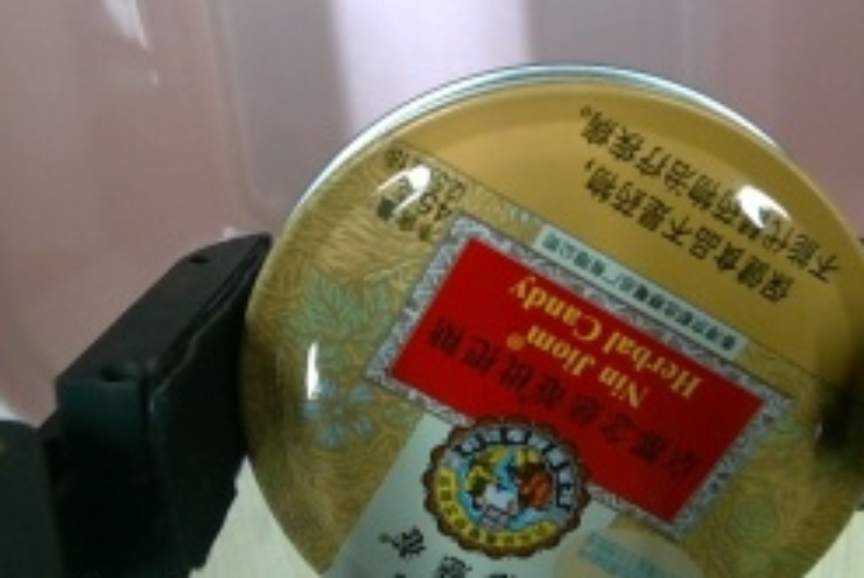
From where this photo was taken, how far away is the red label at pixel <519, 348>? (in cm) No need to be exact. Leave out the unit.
7

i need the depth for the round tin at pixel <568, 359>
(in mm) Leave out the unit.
70

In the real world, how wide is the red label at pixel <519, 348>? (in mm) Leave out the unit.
12

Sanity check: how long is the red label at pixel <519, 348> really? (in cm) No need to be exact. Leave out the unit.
3

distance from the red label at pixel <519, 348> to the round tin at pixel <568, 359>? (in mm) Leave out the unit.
5

